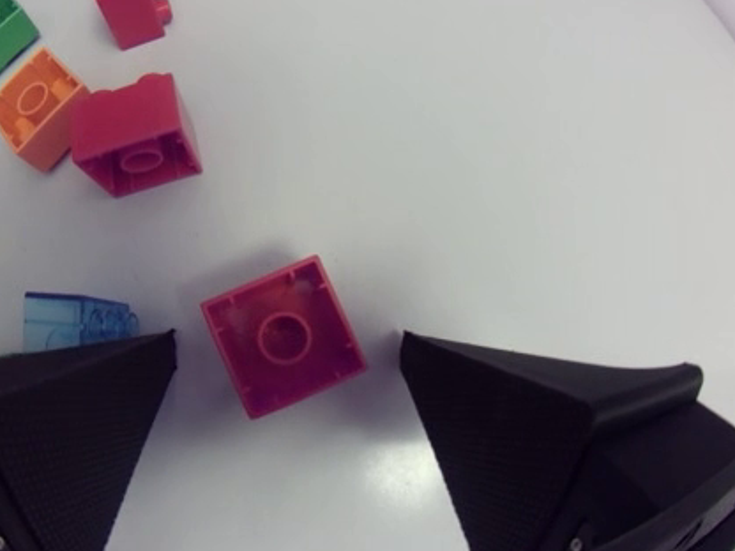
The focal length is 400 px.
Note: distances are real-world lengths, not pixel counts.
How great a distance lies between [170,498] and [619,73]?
27.5 cm

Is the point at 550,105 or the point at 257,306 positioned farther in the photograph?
the point at 550,105

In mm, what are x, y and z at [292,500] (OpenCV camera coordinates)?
(-20, 71, 111)

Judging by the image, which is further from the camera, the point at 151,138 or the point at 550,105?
the point at 550,105

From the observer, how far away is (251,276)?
0.117 metres

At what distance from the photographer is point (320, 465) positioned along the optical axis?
11.4cm

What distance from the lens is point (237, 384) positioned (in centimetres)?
9.7

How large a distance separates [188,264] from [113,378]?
0.053 m

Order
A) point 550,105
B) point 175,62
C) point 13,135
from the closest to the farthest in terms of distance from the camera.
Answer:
point 13,135, point 175,62, point 550,105

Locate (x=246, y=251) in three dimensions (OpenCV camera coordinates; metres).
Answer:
(-0.036, -0.007, 0.118)

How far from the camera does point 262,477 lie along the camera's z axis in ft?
0.361

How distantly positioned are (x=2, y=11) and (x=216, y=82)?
4.67 inches

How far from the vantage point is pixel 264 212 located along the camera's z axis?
0.394ft

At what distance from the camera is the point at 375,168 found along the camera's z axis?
12.9 centimetres

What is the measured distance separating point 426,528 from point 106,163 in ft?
0.519

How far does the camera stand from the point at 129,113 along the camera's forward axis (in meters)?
0.085

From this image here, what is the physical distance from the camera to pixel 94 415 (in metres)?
0.059

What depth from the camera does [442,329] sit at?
12.7cm

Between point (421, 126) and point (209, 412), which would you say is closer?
point (209, 412)

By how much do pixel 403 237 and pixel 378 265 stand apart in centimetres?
1.2

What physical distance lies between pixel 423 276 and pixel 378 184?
0.108ft

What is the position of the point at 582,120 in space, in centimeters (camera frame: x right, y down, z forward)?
(10.0, -6.5, 15.3)

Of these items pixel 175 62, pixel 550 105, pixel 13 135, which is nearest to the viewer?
pixel 13 135
